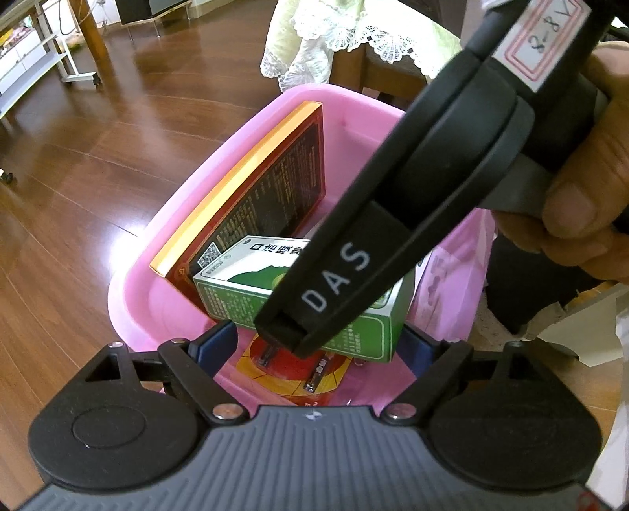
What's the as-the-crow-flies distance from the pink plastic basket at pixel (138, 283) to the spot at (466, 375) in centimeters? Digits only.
15.6

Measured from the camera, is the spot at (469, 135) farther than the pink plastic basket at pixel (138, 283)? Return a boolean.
false

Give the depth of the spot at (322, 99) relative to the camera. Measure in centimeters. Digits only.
21.5

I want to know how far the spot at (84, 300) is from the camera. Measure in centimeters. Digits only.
45.1

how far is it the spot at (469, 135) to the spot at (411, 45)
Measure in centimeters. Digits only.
32.6

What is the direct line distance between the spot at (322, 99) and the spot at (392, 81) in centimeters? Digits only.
27.2

